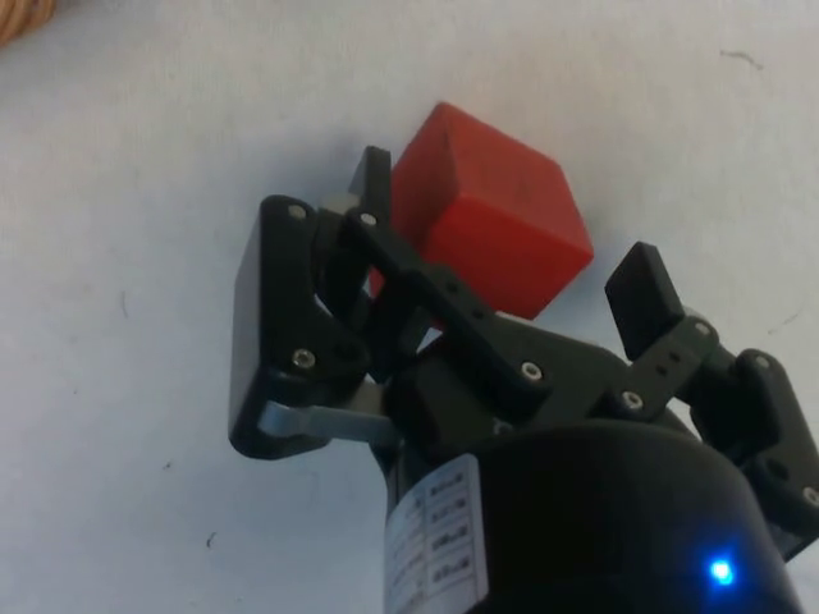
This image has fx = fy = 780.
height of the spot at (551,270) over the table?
5.1 cm.
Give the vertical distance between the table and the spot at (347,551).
0.0 cm.
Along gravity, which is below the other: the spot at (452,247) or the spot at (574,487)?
The spot at (452,247).
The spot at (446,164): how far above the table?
3.3 cm.
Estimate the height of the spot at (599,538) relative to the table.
16.9 cm.
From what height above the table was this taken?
22.0 cm.
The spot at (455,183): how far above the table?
4.6 cm.
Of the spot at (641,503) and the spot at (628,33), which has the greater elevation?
The spot at (641,503).
